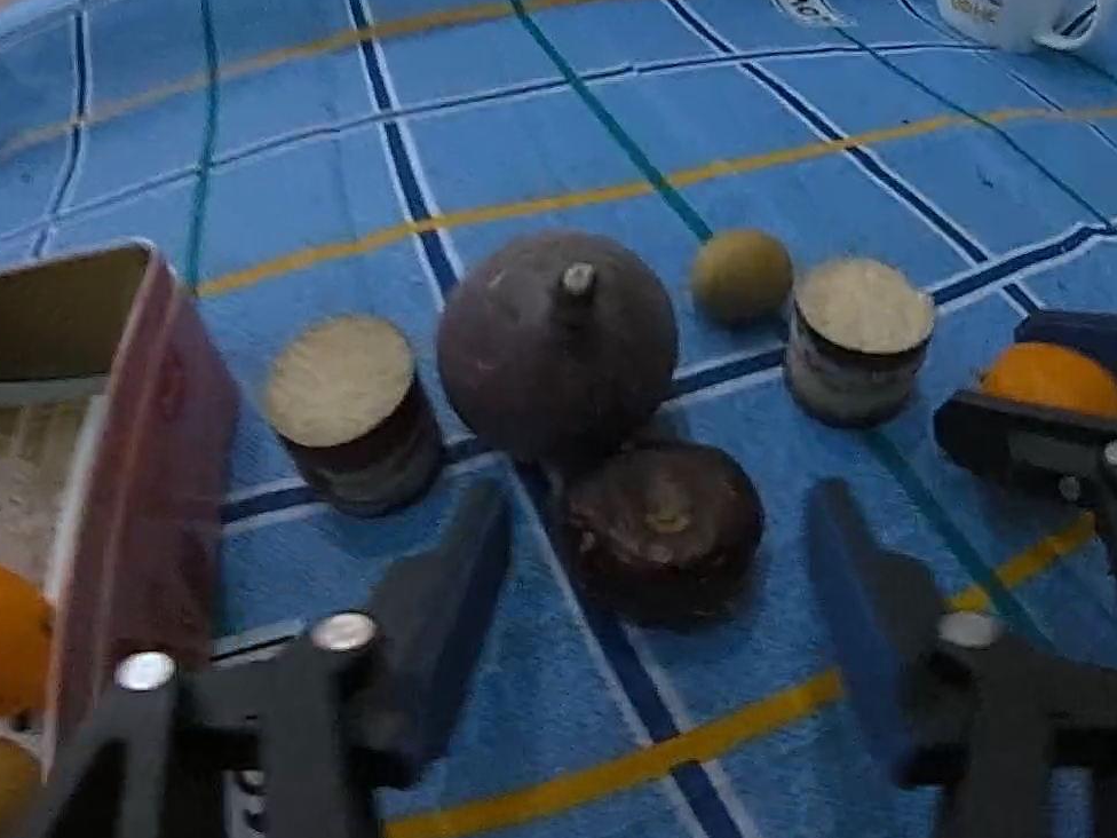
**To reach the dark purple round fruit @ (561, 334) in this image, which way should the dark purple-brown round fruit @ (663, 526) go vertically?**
Up.

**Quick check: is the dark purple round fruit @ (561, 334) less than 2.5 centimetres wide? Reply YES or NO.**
NO.

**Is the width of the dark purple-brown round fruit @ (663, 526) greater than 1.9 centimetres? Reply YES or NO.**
YES.

